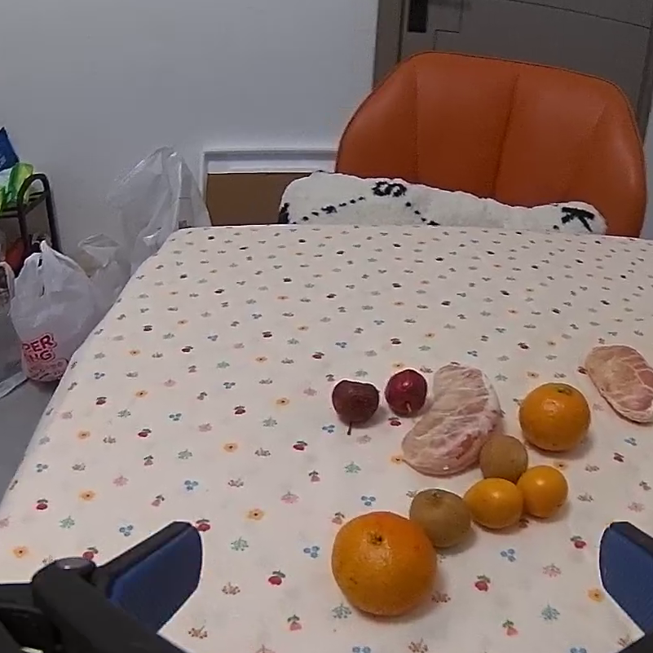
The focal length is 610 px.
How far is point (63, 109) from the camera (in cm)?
145.6
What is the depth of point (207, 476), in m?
0.29
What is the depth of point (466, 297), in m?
0.47
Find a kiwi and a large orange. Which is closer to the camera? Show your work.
Kiwi: pixel (443, 517), depth ≈ 26.0 cm
Large orange: pixel (385, 558), depth ≈ 22.4 cm
Compare the depths: 22.4 < 26.0
Answer: large orange
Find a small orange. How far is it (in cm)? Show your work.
Pixel: (553, 414)
Edges: (518, 417), (589, 417)
Span in pixels = 589 − 518 = 71 px
Physical span ≈ 3.9 cm
Depth = focal length × physical span ÷ span in pixels = 610 × 3.9 ÷ 71 = 33.5 cm
